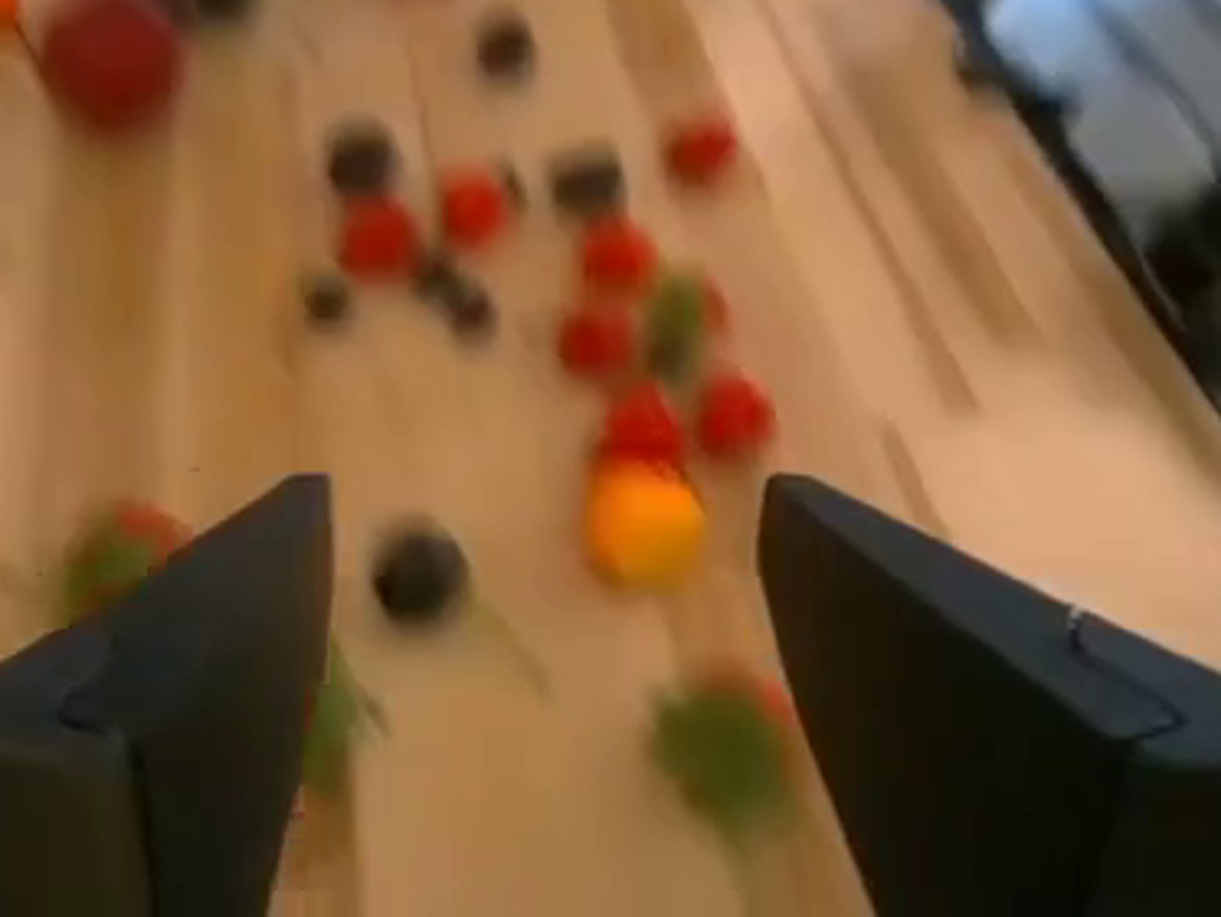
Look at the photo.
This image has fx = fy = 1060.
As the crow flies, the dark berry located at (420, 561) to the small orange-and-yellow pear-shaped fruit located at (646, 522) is 0.060 m.
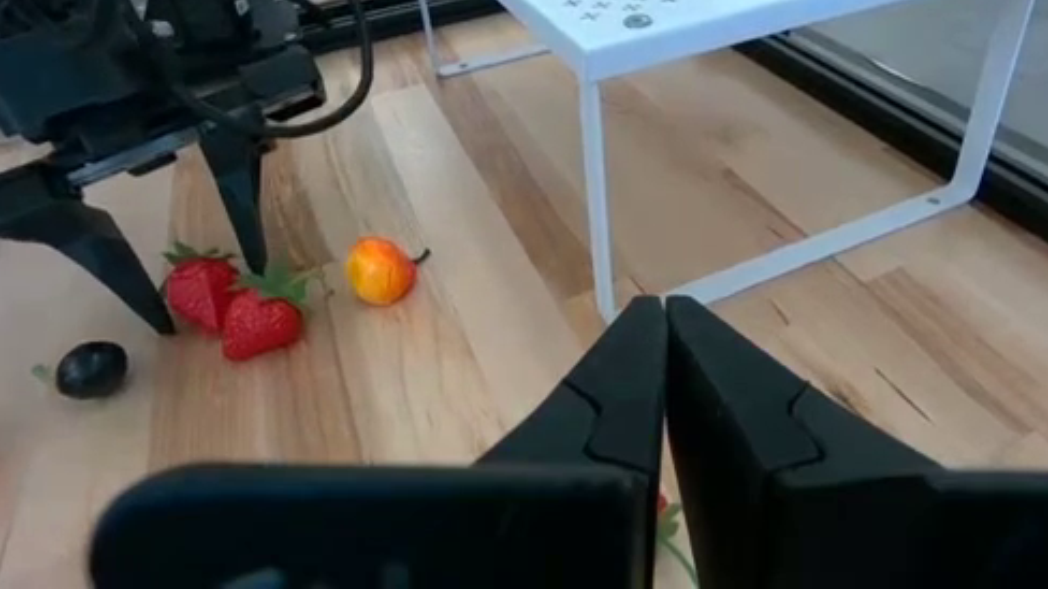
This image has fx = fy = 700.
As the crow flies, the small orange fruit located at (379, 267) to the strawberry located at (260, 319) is 0.054 m.
